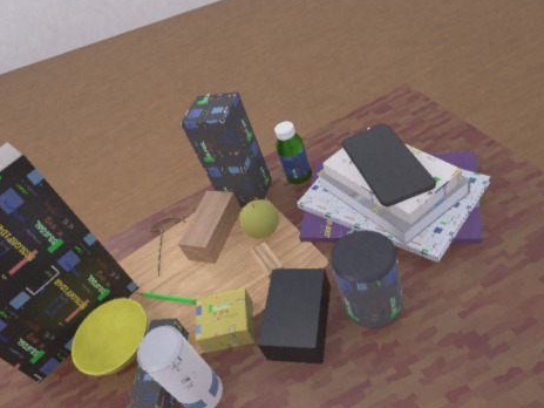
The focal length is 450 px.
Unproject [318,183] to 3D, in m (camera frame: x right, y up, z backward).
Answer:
(0.074, 0.033, -0.738)

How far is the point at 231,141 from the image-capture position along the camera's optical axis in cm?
66.7

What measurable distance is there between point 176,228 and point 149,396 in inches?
12.68

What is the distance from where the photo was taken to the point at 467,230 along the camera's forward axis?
61.7 centimetres

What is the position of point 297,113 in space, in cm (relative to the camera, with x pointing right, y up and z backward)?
(10.9, 40.1, -202.0)

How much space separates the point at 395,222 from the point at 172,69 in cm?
235.2

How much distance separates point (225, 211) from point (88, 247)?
0.716ft

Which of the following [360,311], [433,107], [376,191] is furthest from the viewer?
[433,107]

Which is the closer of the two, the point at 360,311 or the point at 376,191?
the point at 360,311

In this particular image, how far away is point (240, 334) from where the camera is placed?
1.906 feet

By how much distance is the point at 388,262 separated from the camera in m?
0.50

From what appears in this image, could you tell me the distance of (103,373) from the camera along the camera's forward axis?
0.59m

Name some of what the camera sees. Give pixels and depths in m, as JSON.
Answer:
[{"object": "phone", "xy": [387, 165], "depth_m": 0.641}, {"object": "block", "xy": [265, 259], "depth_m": 0.658}, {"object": "box", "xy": [228, 145], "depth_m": 0.676}]

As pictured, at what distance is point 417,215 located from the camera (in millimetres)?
598

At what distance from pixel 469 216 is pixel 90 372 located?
1.828 feet

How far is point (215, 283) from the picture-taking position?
0.69 metres

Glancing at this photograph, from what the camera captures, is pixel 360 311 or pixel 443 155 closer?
pixel 360 311

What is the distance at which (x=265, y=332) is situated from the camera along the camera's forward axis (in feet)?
1.82
